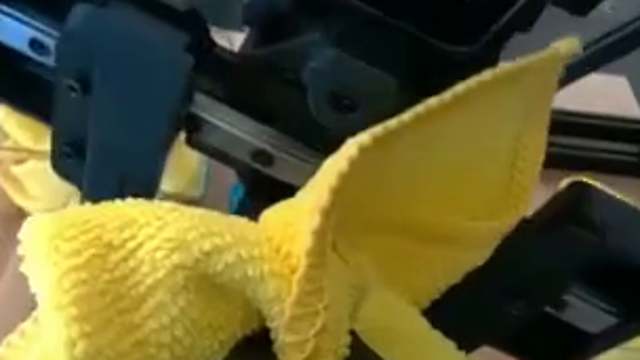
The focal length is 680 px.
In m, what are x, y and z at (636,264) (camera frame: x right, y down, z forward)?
(0.067, 0.018, 0.154)

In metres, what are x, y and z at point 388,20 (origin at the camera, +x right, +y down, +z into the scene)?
(0.014, -0.035, 0.156)

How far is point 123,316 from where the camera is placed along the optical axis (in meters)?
0.09

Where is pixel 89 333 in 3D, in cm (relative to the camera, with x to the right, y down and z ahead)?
(-3.1, 2.0, 8.7)

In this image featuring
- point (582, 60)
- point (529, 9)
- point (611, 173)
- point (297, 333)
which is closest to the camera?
point (297, 333)

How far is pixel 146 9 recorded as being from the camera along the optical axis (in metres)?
0.15

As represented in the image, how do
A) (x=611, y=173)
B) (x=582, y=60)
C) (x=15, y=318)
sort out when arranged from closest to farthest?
(x=15, y=318)
(x=582, y=60)
(x=611, y=173)

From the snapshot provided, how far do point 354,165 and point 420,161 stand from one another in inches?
0.63

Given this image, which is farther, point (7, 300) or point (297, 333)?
point (7, 300)

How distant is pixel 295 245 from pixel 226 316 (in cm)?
1.5

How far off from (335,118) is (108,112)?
0.05 meters

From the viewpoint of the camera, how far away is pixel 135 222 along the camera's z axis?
0.309 ft

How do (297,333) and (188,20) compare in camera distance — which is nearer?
(297,333)

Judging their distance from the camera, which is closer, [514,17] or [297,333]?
[297,333]

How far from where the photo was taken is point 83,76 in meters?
0.15

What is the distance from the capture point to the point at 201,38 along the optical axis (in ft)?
0.53

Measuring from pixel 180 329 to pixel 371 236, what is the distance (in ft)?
0.12

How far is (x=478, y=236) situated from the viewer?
0.430 feet

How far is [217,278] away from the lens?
94 millimetres

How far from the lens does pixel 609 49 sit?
611 mm

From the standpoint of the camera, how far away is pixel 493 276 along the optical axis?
15.7 centimetres

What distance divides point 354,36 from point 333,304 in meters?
0.08
